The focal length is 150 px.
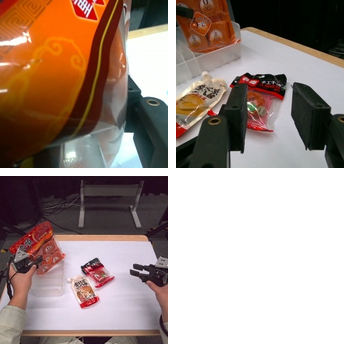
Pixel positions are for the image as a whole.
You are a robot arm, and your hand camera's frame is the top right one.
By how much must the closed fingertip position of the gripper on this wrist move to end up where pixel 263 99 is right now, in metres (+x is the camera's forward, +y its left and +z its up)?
(0.166, 0.001, -0.019)

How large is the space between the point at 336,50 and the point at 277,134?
6.365ft

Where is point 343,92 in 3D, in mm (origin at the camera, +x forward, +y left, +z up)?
(305, -167, -17)

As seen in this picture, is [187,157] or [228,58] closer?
[187,157]

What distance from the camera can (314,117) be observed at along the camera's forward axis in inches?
2.89

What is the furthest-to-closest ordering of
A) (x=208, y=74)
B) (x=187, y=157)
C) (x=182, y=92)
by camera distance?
1. (x=208, y=74)
2. (x=182, y=92)
3. (x=187, y=157)

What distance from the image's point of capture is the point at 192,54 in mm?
364

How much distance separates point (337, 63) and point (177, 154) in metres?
0.443

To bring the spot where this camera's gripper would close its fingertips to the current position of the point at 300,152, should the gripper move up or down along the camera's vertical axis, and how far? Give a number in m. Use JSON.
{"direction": "down", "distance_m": 0.087}

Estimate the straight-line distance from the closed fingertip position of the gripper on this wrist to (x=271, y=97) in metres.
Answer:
0.182

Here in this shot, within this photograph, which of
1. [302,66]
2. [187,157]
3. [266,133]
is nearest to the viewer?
[187,157]

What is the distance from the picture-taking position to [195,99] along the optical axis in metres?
0.287

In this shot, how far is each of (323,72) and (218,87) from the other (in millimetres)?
246

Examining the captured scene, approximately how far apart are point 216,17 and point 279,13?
4.096ft

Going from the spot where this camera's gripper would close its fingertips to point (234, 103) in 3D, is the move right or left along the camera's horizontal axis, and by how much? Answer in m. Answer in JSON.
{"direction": "left", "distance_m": 0.020}

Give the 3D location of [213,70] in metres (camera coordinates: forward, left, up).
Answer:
(0.403, 0.124, 0.036)

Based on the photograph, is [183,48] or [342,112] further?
[183,48]

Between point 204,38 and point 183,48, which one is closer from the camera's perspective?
point 204,38

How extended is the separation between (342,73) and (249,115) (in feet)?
0.822

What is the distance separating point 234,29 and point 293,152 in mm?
336

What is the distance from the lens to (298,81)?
1.127 feet

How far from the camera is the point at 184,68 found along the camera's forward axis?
348 millimetres

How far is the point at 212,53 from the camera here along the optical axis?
14.83 inches

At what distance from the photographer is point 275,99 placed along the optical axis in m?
0.298

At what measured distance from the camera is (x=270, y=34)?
0.632m

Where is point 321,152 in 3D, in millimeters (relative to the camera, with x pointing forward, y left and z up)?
(212, -86, -95)

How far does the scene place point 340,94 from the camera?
0.992 ft
